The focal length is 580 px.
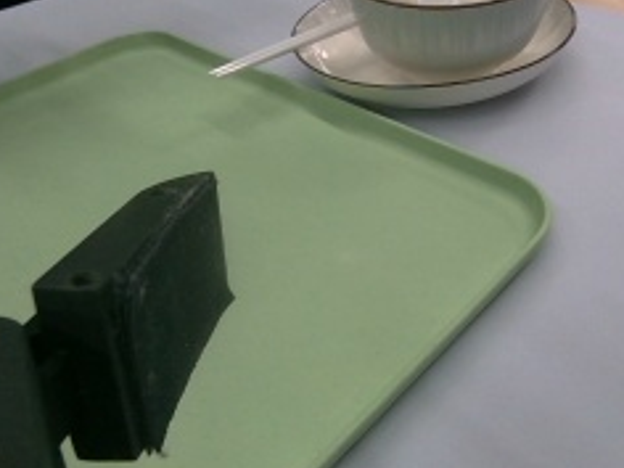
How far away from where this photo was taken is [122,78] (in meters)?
0.436

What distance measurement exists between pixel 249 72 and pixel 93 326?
1.115 feet

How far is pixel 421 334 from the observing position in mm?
216

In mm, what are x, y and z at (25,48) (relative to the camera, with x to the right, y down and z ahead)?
(-235, -154, 519)

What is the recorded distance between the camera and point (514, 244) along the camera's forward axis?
240mm

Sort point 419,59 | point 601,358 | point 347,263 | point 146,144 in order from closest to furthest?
1. point 601,358
2. point 347,263
3. point 419,59
4. point 146,144

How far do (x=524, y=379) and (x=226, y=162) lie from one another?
20.3 centimetres

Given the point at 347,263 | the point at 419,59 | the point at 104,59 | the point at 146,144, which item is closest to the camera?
the point at 347,263

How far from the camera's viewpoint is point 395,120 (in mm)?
336

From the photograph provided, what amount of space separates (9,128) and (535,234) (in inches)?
13.41

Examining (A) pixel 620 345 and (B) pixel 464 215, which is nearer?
(A) pixel 620 345

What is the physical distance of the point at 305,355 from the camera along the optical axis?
221 mm

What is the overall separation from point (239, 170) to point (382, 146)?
0.078m

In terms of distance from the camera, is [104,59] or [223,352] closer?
[223,352]

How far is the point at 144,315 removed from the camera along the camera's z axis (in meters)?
0.079

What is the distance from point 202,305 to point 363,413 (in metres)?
0.104

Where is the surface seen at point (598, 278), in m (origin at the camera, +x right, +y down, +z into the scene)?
(0.116, 0.018, 0.219)

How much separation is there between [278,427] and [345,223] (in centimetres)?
10.4

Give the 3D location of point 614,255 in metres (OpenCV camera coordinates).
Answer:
(0.127, 0.009, 0.225)

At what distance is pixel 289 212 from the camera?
0.938 feet

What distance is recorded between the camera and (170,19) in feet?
1.705

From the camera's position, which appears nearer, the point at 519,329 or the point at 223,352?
the point at 519,329

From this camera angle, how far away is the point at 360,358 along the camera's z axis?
0.214 metres
